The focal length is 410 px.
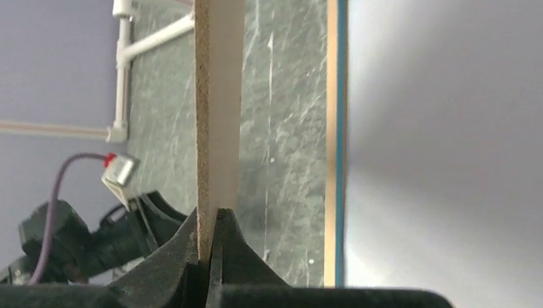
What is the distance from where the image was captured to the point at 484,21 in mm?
367

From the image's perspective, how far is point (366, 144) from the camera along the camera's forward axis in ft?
1.472

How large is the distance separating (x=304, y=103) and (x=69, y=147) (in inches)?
23.93

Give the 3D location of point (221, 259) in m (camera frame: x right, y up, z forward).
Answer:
(-0.011, -0.023, 0.091)

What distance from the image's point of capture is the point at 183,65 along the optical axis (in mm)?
756

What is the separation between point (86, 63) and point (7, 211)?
0.371m

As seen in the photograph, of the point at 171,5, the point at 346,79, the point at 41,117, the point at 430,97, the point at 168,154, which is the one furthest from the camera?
the point at 41,117

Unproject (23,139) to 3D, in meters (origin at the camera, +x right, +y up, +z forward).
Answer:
(-0.521, 0.030, 0.814)

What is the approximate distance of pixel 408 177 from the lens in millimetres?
411

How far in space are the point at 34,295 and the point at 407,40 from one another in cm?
43.5

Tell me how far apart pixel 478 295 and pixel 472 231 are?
0.172 feet

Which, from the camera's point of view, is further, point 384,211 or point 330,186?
point 330,186

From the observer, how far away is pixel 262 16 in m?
0.590

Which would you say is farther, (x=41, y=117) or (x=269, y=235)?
(x=41, y=117)

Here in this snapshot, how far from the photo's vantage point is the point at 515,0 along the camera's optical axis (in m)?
0.351

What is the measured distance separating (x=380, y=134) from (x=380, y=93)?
0.042 meters

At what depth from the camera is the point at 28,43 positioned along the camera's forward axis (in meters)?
0.834

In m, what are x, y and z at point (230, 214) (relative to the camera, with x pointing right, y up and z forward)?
(-0.013, -0.019, 0.128)

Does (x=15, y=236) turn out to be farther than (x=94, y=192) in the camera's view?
No

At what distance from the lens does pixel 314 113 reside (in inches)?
20.01

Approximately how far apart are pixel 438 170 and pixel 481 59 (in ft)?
0.332

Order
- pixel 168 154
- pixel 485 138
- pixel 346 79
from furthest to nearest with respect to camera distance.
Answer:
pixel 168 154
pixel 346 79
pixel 485 138

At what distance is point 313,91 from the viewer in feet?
1.674
